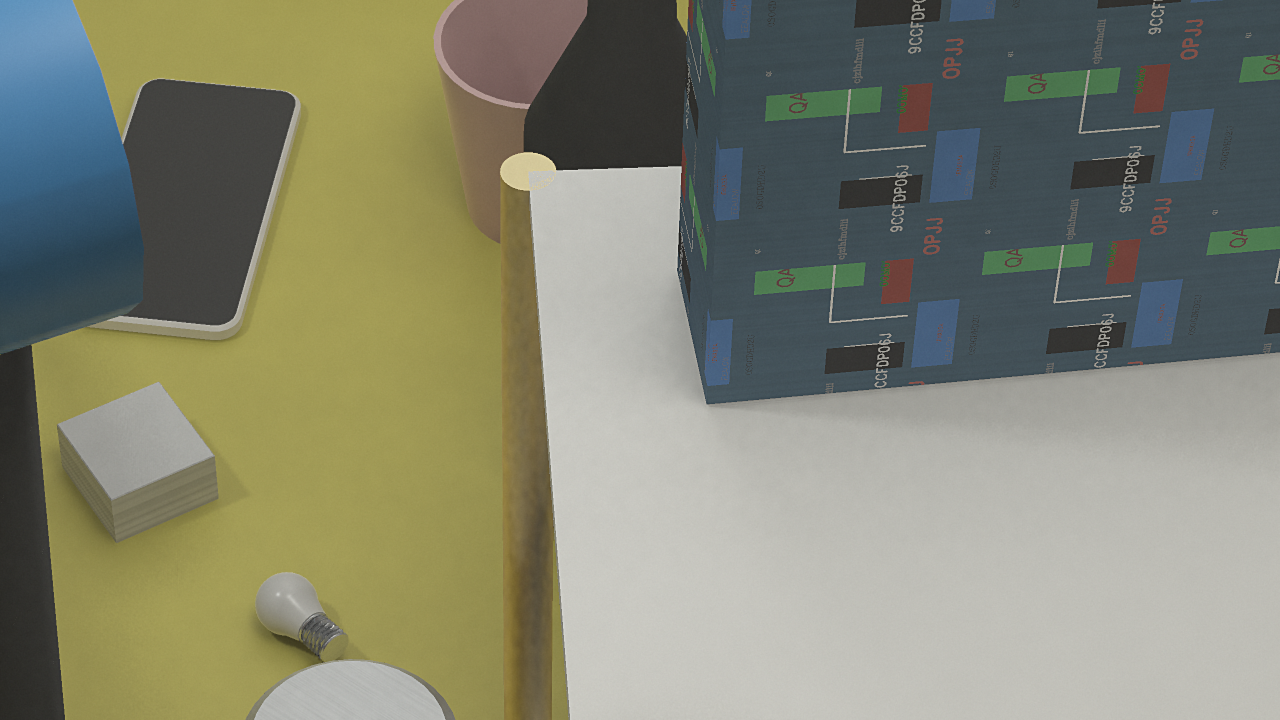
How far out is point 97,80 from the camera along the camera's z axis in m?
0.762

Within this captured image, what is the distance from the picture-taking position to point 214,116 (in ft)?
5.142

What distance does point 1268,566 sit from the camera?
1.009 meters

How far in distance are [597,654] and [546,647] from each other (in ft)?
0.959

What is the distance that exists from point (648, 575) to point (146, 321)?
1.726ft

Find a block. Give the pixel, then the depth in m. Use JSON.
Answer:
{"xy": [138, 462], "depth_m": 1.401}

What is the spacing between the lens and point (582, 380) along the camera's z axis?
105.4 cm

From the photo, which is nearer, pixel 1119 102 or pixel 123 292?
pixel 123 292

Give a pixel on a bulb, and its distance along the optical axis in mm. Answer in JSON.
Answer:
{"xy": [299, 615], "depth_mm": 1357}

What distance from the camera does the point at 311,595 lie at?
1.364 m

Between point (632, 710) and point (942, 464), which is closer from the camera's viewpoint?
point (632, 710)

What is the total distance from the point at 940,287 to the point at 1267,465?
108 mm

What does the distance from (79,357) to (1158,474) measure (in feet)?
1.914

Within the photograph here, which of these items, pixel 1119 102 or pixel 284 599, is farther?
pixel 284 599

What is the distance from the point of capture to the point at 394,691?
1.216 metres

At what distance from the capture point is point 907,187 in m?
0.996

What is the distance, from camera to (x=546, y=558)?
1.238 metres

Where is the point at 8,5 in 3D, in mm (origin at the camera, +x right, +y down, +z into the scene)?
(-134, -75, 762)

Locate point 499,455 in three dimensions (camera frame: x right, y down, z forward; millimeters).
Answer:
(-56, 38, 1443)
